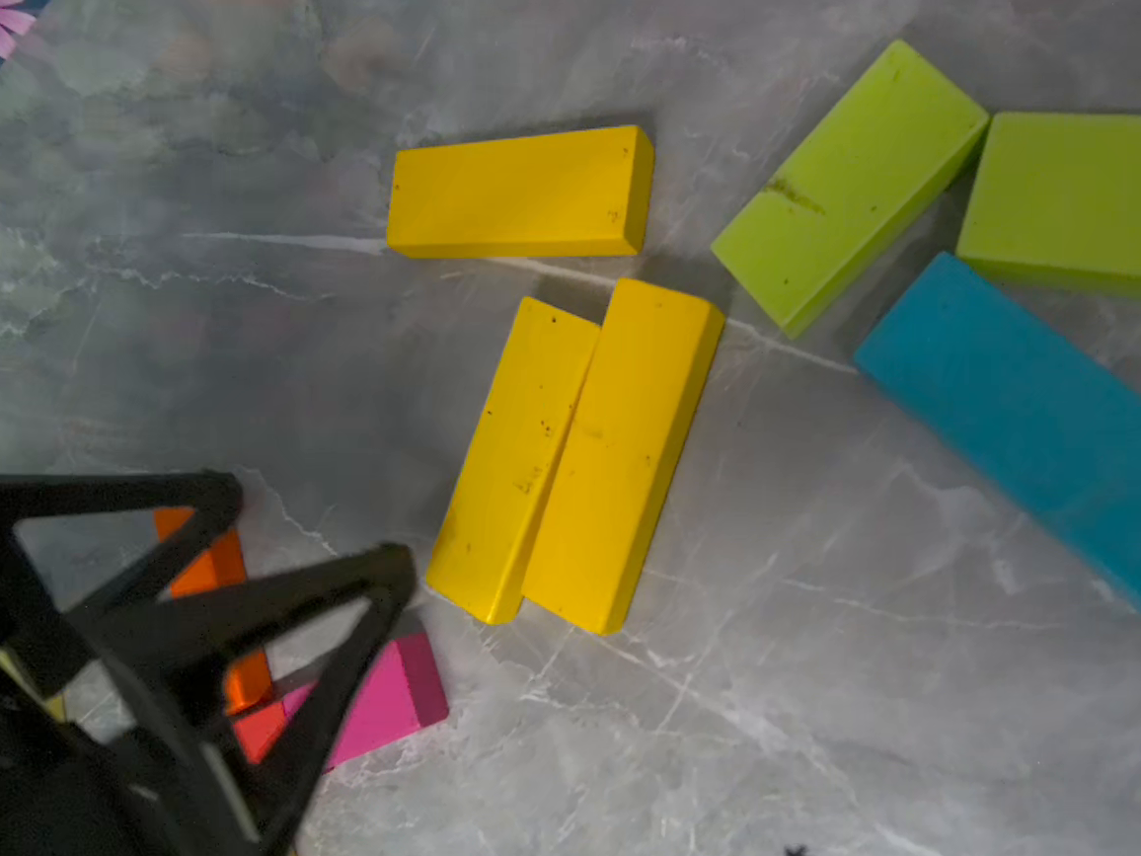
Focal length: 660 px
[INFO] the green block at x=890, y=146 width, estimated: 3.1 centimetres
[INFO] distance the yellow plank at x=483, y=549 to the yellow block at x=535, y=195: 10.0 centimetres
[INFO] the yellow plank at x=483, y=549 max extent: 8.8 centimetres
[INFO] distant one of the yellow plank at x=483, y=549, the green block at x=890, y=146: the yellow plank
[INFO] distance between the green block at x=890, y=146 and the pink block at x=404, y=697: 19.7 centimetres
